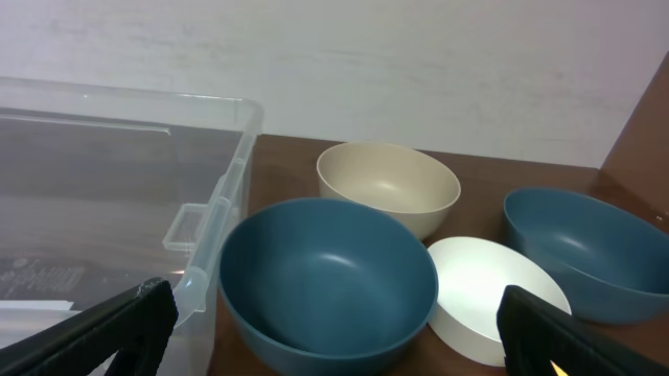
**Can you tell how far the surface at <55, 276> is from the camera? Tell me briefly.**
Roughly 11.4 inches.

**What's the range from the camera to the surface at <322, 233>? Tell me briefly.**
Around 13.2 inches.

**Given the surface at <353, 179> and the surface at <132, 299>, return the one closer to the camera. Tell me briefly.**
The closer one is the surface at <132, 299>.

